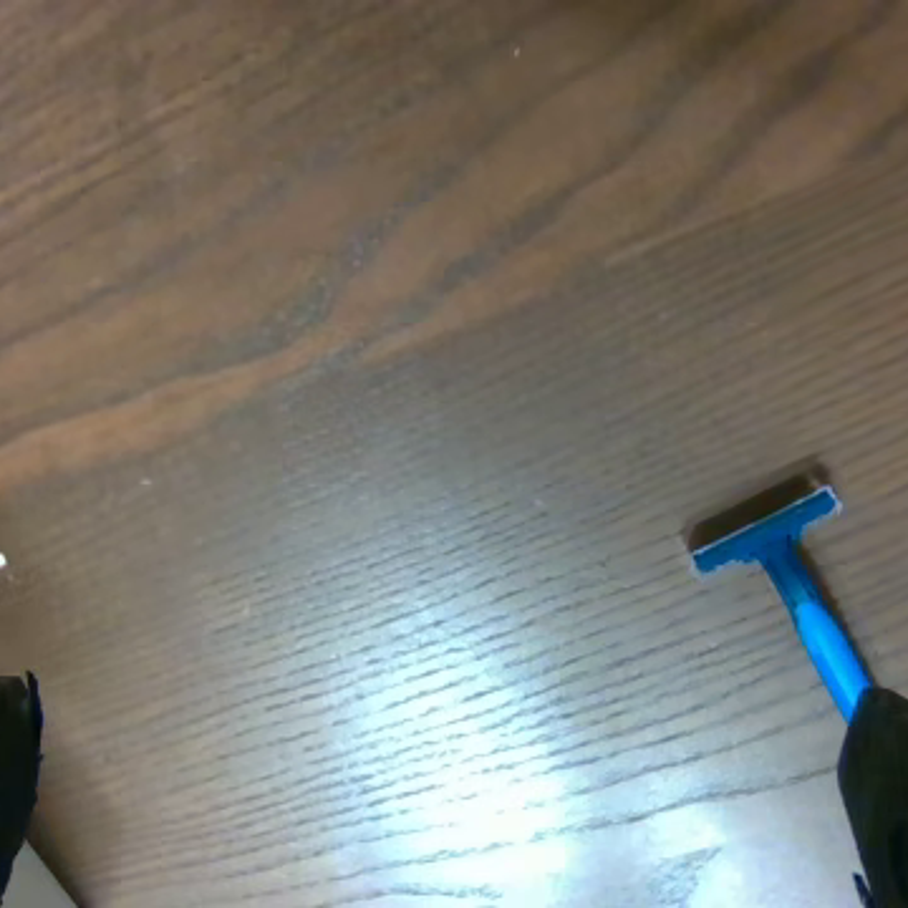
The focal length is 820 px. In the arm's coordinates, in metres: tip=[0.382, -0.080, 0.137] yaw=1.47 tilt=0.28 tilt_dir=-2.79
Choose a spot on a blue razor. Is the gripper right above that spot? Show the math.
Blue razor: pixel (755, 533)
Spot straight below the gripper: (500, 479)
Error right in the picture ≈ 0.072 m
Error up in the picture ≈ -0.012 m
Picture right, in the arm's axes = (cos(yaw), sin(yaw)) = (cos(1.47), sin(1.47)) = (0.101, 0.995)
Picture up, in the arm's axes = (-sin(yaw), cos(yaw)) = (-0.995, 0.101)
Move = error right × picture right + error up × picture up = 0.072 × (0.101, 0.995) + (-0.012) × (-0.995, 0.101) = (0.019, 0.070) m
Goal = tip + move = (0.382, -0.080) + (0.019, 0.070) = (0.401, -0.010) m
Length of the move = √(0.019² + 0.070²) = 0.073 m
Lined up (within 0.02 m)? 0.073 ≥ 0.02, so no
